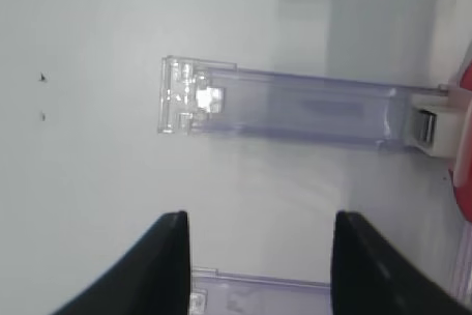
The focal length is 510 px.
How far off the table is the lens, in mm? 259
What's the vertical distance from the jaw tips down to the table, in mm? 146
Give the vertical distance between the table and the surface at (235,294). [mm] 0
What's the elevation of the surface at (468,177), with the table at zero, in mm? 45
